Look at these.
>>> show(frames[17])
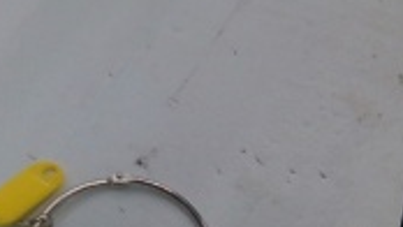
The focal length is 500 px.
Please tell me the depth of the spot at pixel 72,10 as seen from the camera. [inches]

Approximately 12.2 inches

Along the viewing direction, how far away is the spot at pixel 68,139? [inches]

Approximately 10.3 inches

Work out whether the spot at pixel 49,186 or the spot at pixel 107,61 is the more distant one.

The spot at pixel 107,61

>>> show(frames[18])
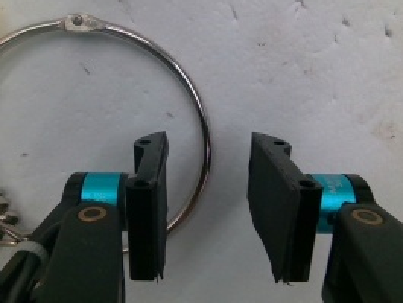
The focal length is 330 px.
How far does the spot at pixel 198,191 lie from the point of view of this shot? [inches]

Approximately 4.7 inches

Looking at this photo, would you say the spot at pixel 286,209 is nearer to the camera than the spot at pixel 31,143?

Yes

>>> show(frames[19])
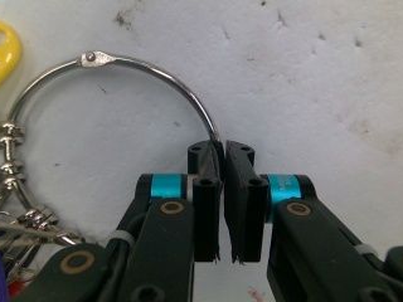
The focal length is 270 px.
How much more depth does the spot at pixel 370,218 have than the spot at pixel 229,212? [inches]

Approximately 1.5 inches

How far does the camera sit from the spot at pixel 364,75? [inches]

Approximately 4.2 inches

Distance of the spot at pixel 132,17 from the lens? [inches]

Approximately 3.9 inches

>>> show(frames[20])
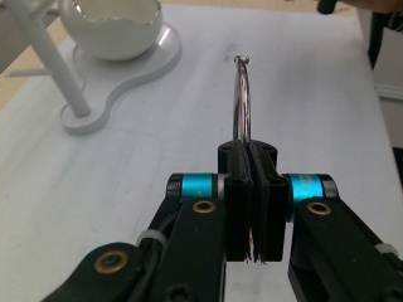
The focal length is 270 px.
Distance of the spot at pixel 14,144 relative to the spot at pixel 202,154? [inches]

Approximately 9.2 inches

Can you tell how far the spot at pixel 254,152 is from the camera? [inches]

Approximately 3.9 inches

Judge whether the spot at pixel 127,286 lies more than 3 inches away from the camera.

No

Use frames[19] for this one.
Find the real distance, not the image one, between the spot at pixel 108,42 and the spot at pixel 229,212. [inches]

Approximately 3.0 inches

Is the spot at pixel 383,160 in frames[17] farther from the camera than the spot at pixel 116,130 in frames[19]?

Yes

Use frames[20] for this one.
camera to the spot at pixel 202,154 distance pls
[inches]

Approximately 12.6 inches

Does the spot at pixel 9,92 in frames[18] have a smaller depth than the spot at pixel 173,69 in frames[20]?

Yes

